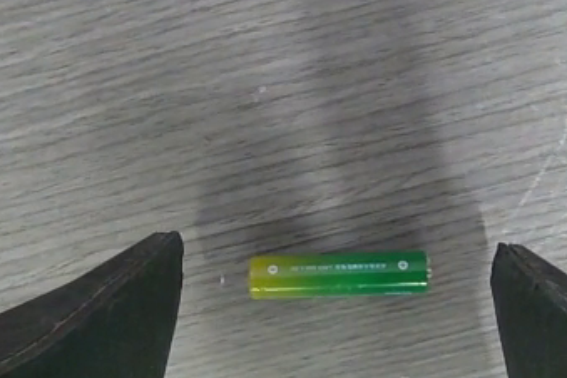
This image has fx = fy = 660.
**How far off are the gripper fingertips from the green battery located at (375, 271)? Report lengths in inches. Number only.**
0.5

